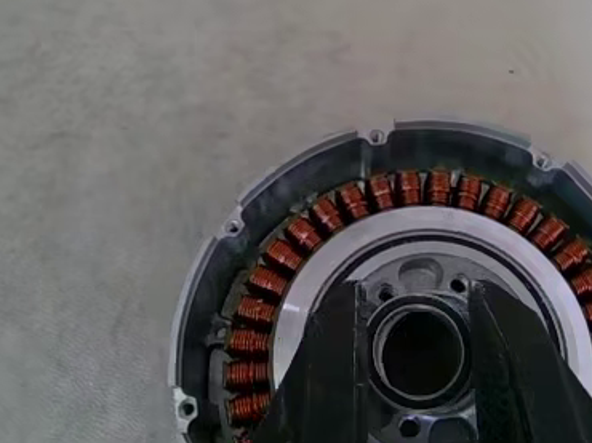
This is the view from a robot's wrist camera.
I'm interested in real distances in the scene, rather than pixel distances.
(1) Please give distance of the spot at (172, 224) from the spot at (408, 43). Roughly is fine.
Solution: Best guess: 8 cm.
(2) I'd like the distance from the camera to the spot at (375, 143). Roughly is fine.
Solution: It's roughly 12 cm from the lens.
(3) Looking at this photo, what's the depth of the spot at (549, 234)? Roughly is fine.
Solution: I'd say 11 cm.
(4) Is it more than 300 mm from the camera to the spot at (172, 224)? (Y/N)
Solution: N
